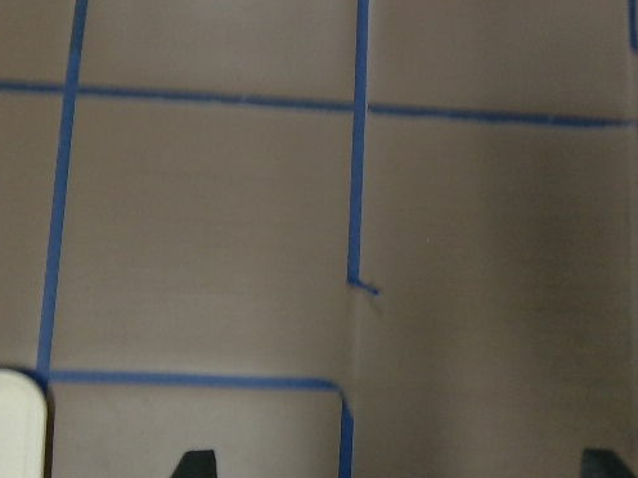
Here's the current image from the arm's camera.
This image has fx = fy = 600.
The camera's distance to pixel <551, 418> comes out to 47.8 cm.
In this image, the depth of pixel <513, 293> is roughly 49.0 cm.
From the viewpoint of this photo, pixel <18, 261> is 49.1 cm away.
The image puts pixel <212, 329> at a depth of 48.5 cm.
